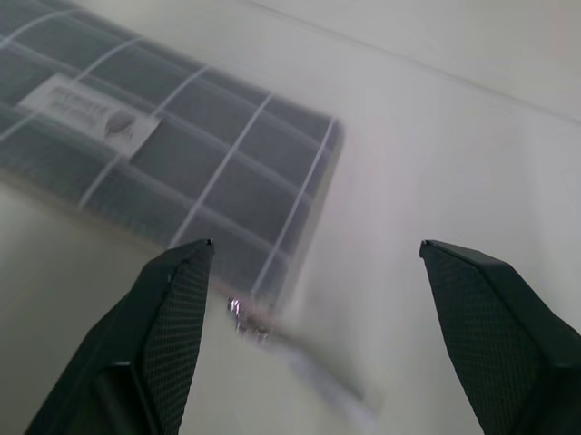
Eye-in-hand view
Query: The surface at (300,99) is how far from the pouch near (172,154)?
Result: 9.5cm
Query: The surface at (177,375) nearer to the lens than the surface at (144,187)? (Y/N)
Result: Y
Query: whats closer to the camera the surface at (277,269) or the surface at (300,99)
Result: the surface at (277,269)
Query: What's the camera's distance to the pouch near (172,154)?
Result: 17.9cm
Query: The surface at (196,76) further away than the surface at (76,90)? (Y/N)
Result: Y
